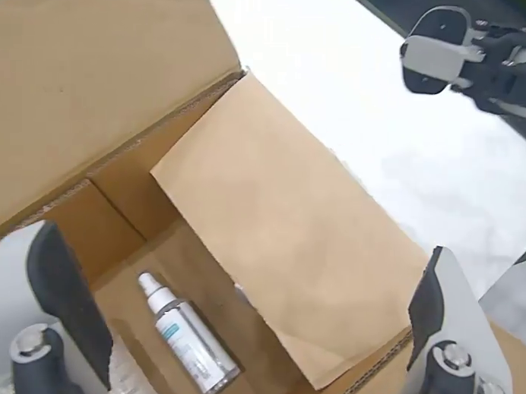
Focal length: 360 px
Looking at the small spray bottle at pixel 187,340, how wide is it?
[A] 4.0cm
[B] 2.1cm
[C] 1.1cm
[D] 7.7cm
[A] 4.0cm
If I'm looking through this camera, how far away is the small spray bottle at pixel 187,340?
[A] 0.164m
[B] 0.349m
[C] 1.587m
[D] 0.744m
[B] 0.349m
